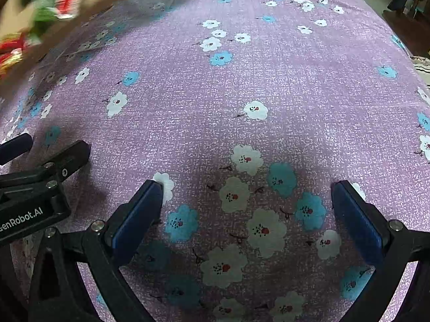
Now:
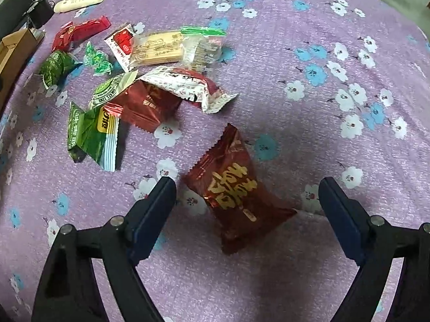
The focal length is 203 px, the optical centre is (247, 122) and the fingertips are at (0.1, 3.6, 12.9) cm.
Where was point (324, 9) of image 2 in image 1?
out of view
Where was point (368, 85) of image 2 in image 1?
out of view
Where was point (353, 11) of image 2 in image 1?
out of view
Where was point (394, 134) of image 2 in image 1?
[336, 13]
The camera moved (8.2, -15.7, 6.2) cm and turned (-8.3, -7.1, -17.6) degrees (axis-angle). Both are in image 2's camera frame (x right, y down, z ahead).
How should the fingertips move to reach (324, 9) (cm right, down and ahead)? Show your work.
Same point in image 1: out of view, so can't triangulate
Depth by eye ≈ 21.3 cm
Right of the camera ≈ 9.7 cm
Down from the camera ≈ -14.1 cm
Offset = (right, down, depth) − fingertips = (9.7, -14.1, 21.3) − (0.1, 3.6, 12.9) = (9.6, -17.7, 8.4) cm
Is that point where the fingertips would close? no
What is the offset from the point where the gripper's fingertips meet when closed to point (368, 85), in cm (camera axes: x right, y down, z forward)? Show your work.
Same point in image 1: out of view, so can't triangulate
Depth by eye ≈ 16.1 cm
Right of the camera ≈ 11.2 cm
Down from the camera ≈ -3.4 cm
Offset = (right, down, depth) − fingertips = (11.2, -3.4, 16.1) − (0.1, 3.6, 12.9) = (11.1, -7.0, 3.2) cm
Is that point where the fingertips would close? no
